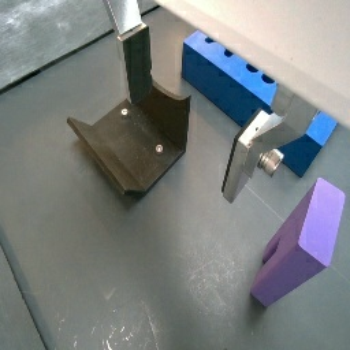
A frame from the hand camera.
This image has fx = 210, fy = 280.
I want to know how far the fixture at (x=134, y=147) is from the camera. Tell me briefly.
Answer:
The fixture at (x=134, y=147) is at a depth of 29.6 cm.
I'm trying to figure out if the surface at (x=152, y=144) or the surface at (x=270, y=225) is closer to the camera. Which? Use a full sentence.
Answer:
Out of the surface at (x=152, y=144) and the surface at (x=270, y=225), closest to the camera is the surface at (x=270, y=225).
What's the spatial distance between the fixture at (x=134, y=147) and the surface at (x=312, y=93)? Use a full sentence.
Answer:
Taking depth into account, the fixture at (x=134, y=147) and the surface at (x=312, y=93) are 25.0 cm apart.
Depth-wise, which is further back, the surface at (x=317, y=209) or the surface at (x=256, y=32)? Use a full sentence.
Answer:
Out of the surface at (x=317, y=209) and the surface at (x=256, y=32), the one further from the camera is the surface at (x=317, y=209).
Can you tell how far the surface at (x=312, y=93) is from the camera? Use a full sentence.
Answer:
From where the picture was taken, the surface at (x=312, y=93) is about 6.4 cm away.
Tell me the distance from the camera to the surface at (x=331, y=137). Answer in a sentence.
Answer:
The camera's distance to the surface at (x=331, y=137) comes out to 32.1 cm.
